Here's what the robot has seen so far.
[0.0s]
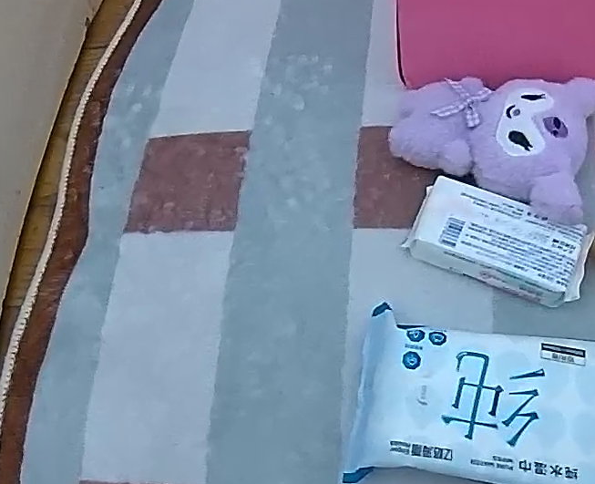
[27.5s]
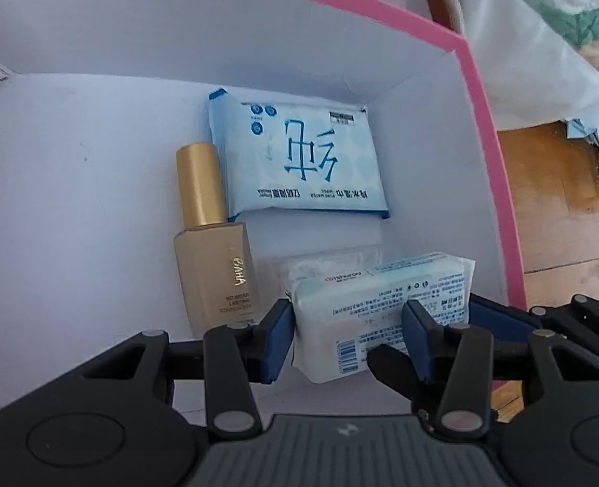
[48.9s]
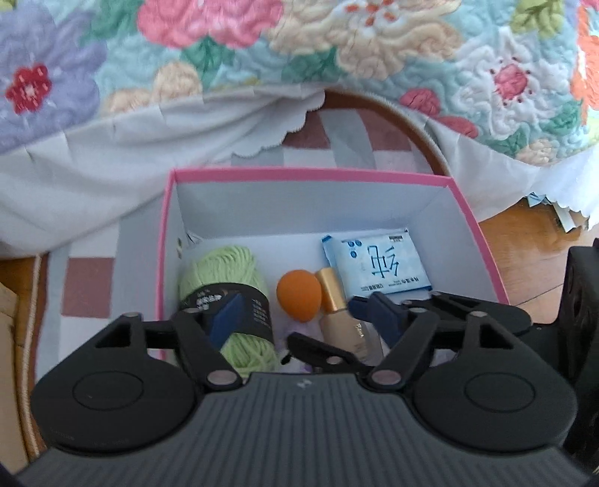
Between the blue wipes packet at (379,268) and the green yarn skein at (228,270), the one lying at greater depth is the blue wipes packet.
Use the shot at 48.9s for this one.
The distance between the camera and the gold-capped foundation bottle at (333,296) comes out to 0.266 metres.
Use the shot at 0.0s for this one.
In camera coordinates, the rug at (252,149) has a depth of 0.398 metres.
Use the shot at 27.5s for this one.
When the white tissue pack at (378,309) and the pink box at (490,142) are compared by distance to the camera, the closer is the white tissue pack.
